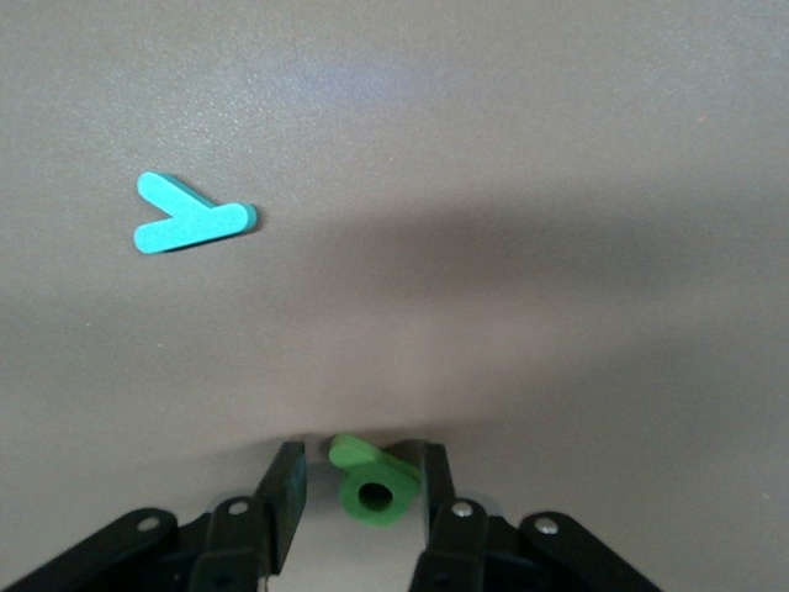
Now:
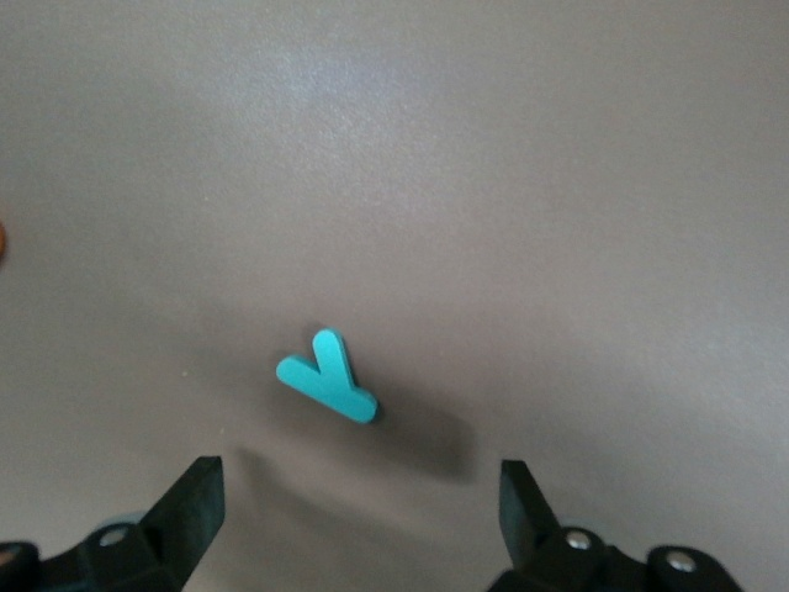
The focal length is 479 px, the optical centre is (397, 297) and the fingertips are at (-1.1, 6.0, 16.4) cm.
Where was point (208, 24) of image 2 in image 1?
out of view
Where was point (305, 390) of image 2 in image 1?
[173, 243]
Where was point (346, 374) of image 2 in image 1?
[196, 200]
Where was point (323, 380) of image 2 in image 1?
[182, 220]
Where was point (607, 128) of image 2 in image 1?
out of view
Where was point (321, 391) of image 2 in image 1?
[187, 232]
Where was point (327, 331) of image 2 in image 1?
[145, 176]
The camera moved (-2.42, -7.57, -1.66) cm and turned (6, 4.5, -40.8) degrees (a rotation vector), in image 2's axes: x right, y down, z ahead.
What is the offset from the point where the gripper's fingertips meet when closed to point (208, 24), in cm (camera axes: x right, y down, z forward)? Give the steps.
In image 1: out of view, so can't triangulate
Depth ≈ 15.5 cm
Right of the camera ≈ -6.2 cm
Down from the camera ≈ -9.0 cm
From the fingertips = (right, down, depth) - fingertips = (-6.2, -9.0, 15.5) - (-1.1, 6.0, 16.4) = (-5.1, -15.0, -0.9) cm
Would the fingertips close on that exact spot? no
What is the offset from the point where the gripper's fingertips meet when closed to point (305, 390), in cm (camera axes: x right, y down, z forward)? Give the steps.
In image 1: (173, 243)
Lens distortion: small
Without the rotation = (173, 243) rotated by (-6, -4.5, 40.8) degrees = (209, 141)
Disparity in y = 141 - 390 = -249 px
Pixels from centre = 141 - 297 = -156 px
Depth = (focal length * move down - pixels from centre * move ahead) / disparity = (479 * (-7.57) - (-156) * (-1.66)) / (-249) = (-3626.03 - 258.96) / (-249) = -3884.99 / (-249) = 15.6 cm
Right of the camera = (x - centre x) * depth / focal length = (305 - 397) * 15.6 / 479 = -3.0 cm
Down from the camera = (y - centre y) * depth / focal length = (390 - 297) * 15.6 / 479 = 3.0 cm
From the fingertips = (right, down, depth) - fingertips = (-3.0, 3.0, 15.6) - (-1.1, 6.0, 16.4) = (-1.9, -3.0, -0.8) cm
Would the fingertips close on that exact spot? no
